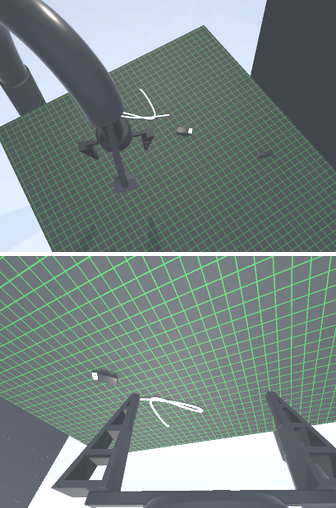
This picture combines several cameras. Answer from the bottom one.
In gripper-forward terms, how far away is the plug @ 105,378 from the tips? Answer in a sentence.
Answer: The gripper's remaining advance to be level with the plug @ 105,378 is 117 millimeters.
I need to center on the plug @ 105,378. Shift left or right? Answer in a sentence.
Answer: To grasp the plug @ 105,378, the jaws have to slide left.
